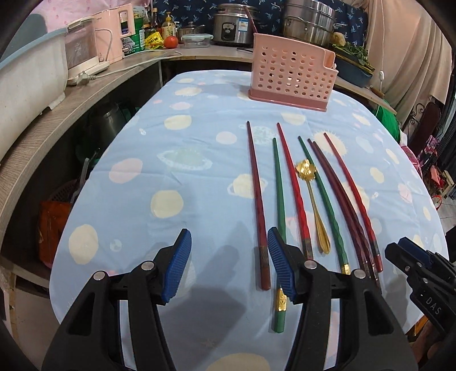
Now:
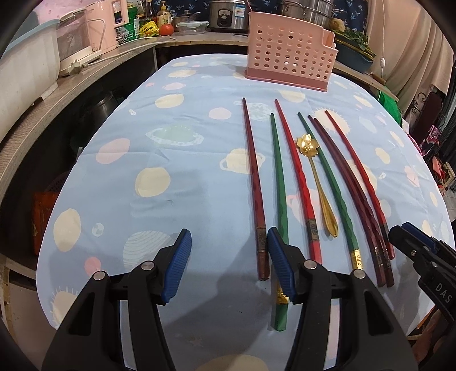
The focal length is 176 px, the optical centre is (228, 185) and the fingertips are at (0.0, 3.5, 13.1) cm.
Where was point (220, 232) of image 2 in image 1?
[227, 251]
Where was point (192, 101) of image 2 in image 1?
[199, 124]
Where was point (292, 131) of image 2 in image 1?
[292, 155]
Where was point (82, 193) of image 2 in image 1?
[97, 210]
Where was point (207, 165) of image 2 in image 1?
[216, 189]
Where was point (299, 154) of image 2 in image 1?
[298, 178]
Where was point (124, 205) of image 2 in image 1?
[140, 224]
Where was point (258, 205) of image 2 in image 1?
[261, 227]
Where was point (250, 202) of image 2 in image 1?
[254, 224]
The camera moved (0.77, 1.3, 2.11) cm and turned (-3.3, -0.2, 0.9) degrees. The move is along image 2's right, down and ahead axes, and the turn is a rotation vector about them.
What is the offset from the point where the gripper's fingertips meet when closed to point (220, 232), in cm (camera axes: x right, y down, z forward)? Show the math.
In image 1: (227, 251)
Lens distortion: small
Without the rotation = (227, 251) rotated by (3.3, 0.2, -0.9) degrees = (229, 240)
Disparity in x = 229 - 220 = 9 px, too small to triangulate
Depth by eye: about 12.8 cm
Right of the camera: about -0.6 cm
Down from the camera: about 3.6 cm
From the fingertips = (right, down, depth) - fingertips = (-0.6, 3.6, 12.8) - (0.0, 3.5, 13.1) = (-0.6, 0.1, -0.3) cm
Is that point where the fingertips would close? yes
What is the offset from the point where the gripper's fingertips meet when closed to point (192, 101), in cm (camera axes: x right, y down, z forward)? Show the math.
In image 1: (199, 124)
Lens distortion: too large to triangulate
Depth by eye: about 23.6 cm
Right of the camera: about -5.4 cm
Down from the camera: about -12.4 cm
From the fingertips = (right, down, depth) - fingertips = (-5.4, -12.4, 23.6) - (0.0, 3.5, 13.1) = (-5.4, -15.9, 10.5) cm
Is that point where the fingertips would close? no
